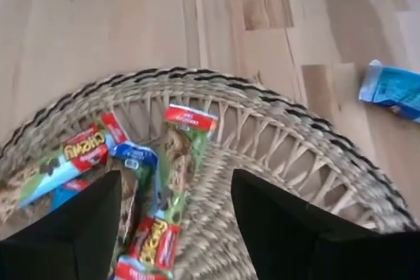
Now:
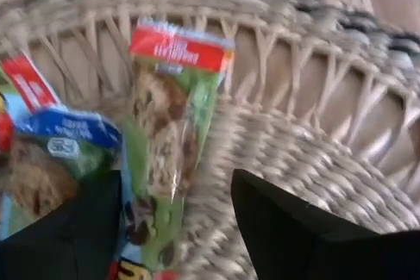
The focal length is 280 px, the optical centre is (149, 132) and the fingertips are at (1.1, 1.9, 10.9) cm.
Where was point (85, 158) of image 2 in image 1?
[141, 170]
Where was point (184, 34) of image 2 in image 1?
[192, 111]
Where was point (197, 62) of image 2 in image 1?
[197, 126]
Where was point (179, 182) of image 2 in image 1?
[184, 184]
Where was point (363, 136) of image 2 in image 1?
[291, 173]
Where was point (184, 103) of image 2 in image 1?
[189, 147]
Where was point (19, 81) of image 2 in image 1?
[110, 127]
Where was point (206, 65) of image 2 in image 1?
[202, 127]
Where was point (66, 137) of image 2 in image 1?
[133, 158]
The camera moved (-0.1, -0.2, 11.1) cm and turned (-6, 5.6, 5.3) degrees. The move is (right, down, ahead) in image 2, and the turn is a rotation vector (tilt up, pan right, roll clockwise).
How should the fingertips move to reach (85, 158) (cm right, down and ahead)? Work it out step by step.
Match in image 1: (141, 170)
Lens distortion: small
With the camera's turn undone = (141, 170) rotated by (6, -5.6, -5.3) degrees = (116, 142)
Disparity in x = 116 - 85 = 31 px
Pixels from centre = 116 - 149 = -33 px
Depth = (focal length * move right - pixels from centre * move ahead) / disparity = (280 * (-0.1) - (-33) * 11.1) / 31 = (-28 - (-366.3)) / 31 = 338.3 / 31 = 10.9 cm
Right of the camera = (x - centre x) * depth / focal length = (85 - 149) * 10.9 / 280 = -2.5 cm
Down from the camera = (y - centre y) * depth / focal length = (158 - 132) * 10.9 / 280 = 1.0 cm
From the fingertips = (right, down, depth) - fingertips = (-2.5, 1.0, 10.9) - (1.1, 1.9, 10.9) = (-3.6, -0.9, 0.0) cm
If I closed now, would that point be between the fingertips? maybe
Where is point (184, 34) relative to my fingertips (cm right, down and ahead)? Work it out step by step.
Match in image 1: (192, 111)
Lens distortion: small
With the camera's turn undone = (192, 111) rotated by (6, -5.6, -5.3) degrees = (161, 79)
Disparity in y = 79 - 34 = 45 px
Pixels from centre = 79 - 132 = -53 px
Depth = (focal length * move down - pixels from centre * move ahead) / disparity = (280 * (-0.2) - (-53) * 11.1) / 45 = (-56 - (-588.3)) / 45 = 532.3 / 45 = 11.8 cm
Right of the camera = (x - centre x) * depth / focal length = (184 - 149) * 11.8 / 280 = 1.5 cm
Down from the camera = (y - centre y) * depth / focal length = (34 - 132) * 11.8 / 280 = -4.1 cm
From the fingertips = (right, down, depth) - fingertips = (1.5, -4.1, 11.8) - (1.1, 1.9, 10.9) = (0.4, -6.0, 0.9) cm
If I closed now, would that point be between the fingertips? no
